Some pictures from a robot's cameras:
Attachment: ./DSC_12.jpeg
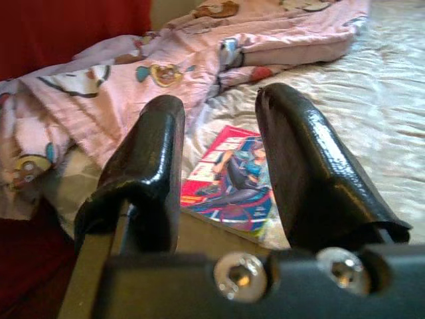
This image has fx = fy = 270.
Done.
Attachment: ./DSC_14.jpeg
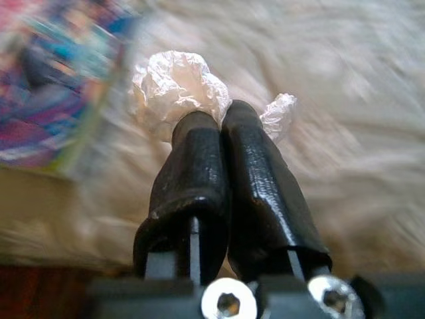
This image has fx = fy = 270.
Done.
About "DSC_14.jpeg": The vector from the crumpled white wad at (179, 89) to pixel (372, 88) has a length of 0.197 m.
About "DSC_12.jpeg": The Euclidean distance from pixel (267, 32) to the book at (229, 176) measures 0.576 m.
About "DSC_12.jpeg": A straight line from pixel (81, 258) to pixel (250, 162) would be 0.398 m long.
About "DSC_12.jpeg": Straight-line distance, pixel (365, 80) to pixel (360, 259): 0.717 m.
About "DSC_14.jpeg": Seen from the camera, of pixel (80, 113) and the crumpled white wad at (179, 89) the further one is pixel (80, 113).
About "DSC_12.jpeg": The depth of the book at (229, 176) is 0.430 m.
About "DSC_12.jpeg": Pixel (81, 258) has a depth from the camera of 0.064 m.
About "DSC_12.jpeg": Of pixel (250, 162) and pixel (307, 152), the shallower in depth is pixel (307, 152).
